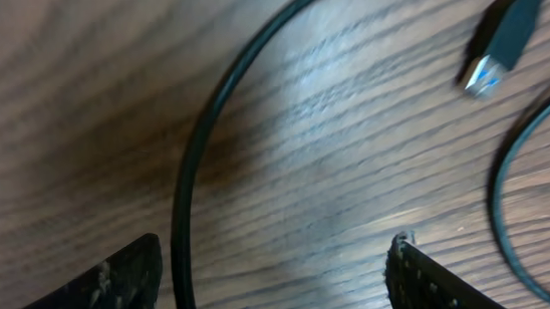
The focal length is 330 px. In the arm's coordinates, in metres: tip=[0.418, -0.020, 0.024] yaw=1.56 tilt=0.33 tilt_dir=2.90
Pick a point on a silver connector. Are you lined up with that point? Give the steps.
Silver connector: pixel (486, 72)
Spot straight below the gripper: (270, 213)
Error right in the picture ≈ 0.078 m
Error up in the picture ≈ 0.055 m
Picture right, in the arm's axes = (cos(yaw), sin(yaw)) = (cos(1.56), sin(1.56)) = (0.011, 1.000)
Picture up, in the arm's axes = (-sin(yaw), cos(yaw)) = (-1.000, 0.011)
Move = error right * picture right + error up * picture up = 0.078 * (0.011, 1.000) + 0.055 * (-1.000, 0.011) = (-0.054, 0.079) m
New position = tip + move = (0.418, -0.020) + (-0.054, 0.079) = (0.364, 0.059) m
Length of the move = sqrt((-0.054)^2 + 0.079^2) = 0.096 m
Lined up (within 0.02 m)? 0.096 >= 0.02, so no
